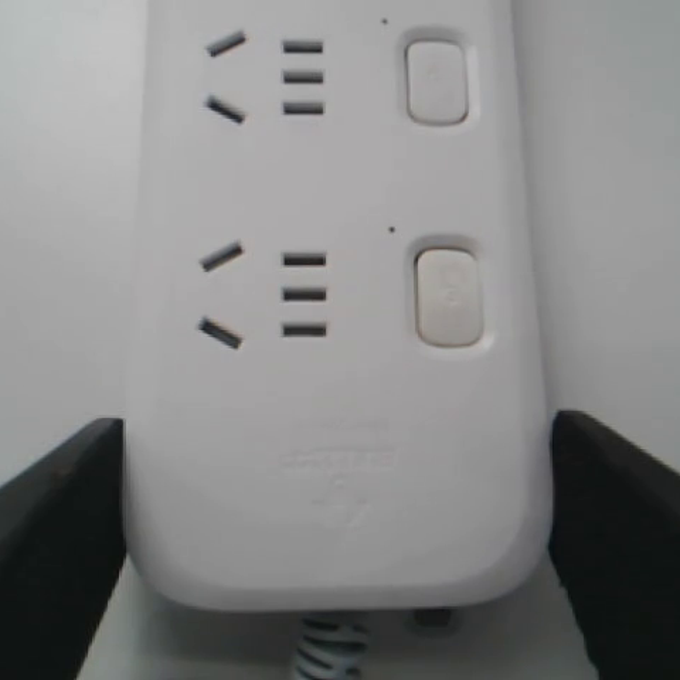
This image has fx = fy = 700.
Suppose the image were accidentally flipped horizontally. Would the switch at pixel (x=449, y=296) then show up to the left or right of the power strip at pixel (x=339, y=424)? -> Left
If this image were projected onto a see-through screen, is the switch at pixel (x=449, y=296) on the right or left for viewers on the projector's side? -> Right
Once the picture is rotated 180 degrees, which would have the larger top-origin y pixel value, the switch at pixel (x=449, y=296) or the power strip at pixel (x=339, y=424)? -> The switch
